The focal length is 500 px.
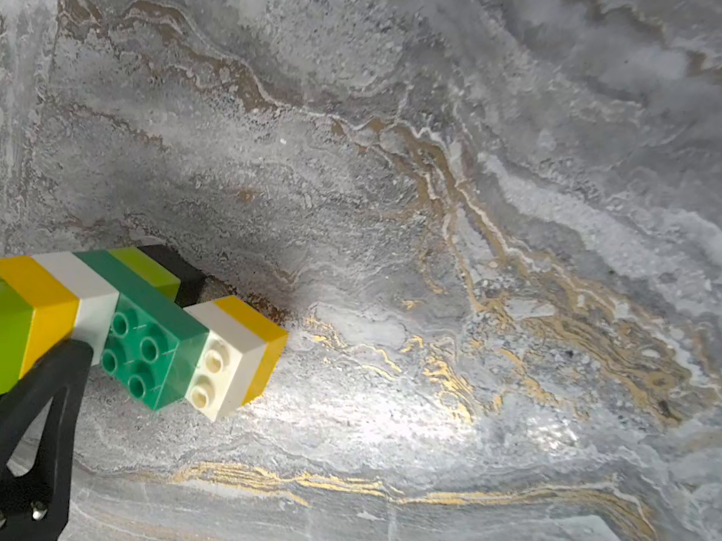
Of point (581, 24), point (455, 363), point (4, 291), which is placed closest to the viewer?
point (4, 291)

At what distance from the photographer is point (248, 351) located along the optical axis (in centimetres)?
18.8

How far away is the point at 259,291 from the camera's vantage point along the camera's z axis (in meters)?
0.231

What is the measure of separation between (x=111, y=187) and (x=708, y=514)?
0.905 ft

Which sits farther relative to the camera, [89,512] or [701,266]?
[89,512]

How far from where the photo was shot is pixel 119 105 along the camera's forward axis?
0.732 ft

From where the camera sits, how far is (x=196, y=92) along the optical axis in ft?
0.719

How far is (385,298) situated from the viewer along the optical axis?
0.227 m

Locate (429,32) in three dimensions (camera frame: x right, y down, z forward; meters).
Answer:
(0.022, -0.083, 0.209)

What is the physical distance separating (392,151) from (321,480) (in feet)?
0.478

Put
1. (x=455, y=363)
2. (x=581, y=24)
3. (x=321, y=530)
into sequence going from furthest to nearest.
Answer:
(x=321, y=530)
(x=455, y=363)
(x=581, y=24)

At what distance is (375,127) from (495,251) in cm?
6.5

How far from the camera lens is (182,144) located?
0.224 meters

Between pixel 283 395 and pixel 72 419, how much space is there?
4.05 inches

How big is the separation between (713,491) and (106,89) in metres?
0.291

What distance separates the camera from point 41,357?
0.150m

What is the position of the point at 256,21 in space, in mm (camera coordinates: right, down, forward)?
(-45, -98, 213)

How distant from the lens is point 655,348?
220mm

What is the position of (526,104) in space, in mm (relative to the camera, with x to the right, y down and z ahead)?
(54, -55, 211)

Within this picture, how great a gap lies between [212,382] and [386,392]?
82 mm

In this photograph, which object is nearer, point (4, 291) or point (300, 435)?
point (4, 291)

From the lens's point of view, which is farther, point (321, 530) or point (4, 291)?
point (321, 530)

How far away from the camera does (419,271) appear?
223 mm
